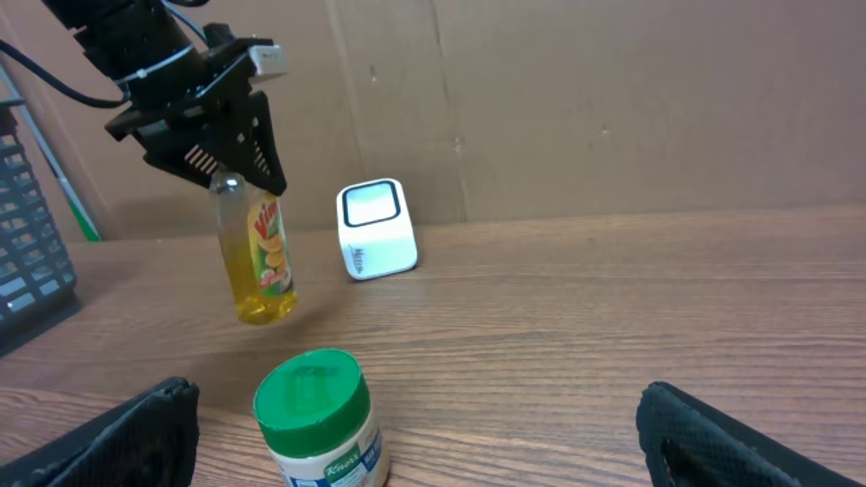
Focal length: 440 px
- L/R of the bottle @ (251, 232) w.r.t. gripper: Left.
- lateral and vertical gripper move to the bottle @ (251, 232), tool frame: 146 millimetres to the left; 69 millimetres down.
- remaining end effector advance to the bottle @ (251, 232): 253 millimetres.
